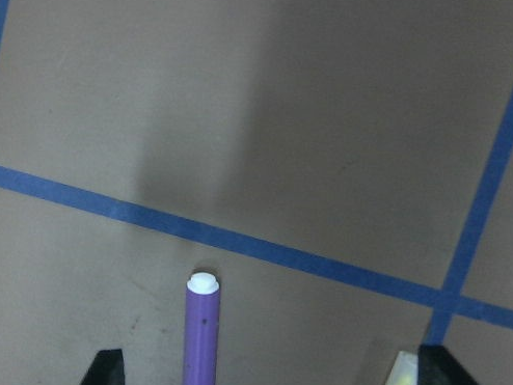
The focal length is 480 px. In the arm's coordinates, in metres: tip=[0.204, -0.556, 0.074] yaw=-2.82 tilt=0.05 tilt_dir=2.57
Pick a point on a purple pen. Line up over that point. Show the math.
Purple pen: pixel (199, 359)
Where the gripper would land: (251, 278)
Offset right in the picture ~ -0.027 m
Offset up in the picture ~ -0.036 m
Picture right, in the arm's axes = (cos(yaw), sin(yaw)) = (cos(-2.82), sin(-2.82)) = (-0.949, -0.316)
Picture up, in the arm's axes = (-sin(yaw), cos(yaw)) = (0.316, -0.949)
Move = offset right * picture right + offset up * picture up = -0.027 * (-0.949, -0.316) + (-0.036) * (0.316, -0.949) = (0.014, 0.043) m
New position = tip + move = (0.204, -0.556) + (0.014, 0.043) = (0.218, -0.513) m
Length of the move = sqrt(0.014**2 + 0.043**2) = 0.045 m
Already lined up (within 0.02 m)? 0.045 >= 0.02, so no
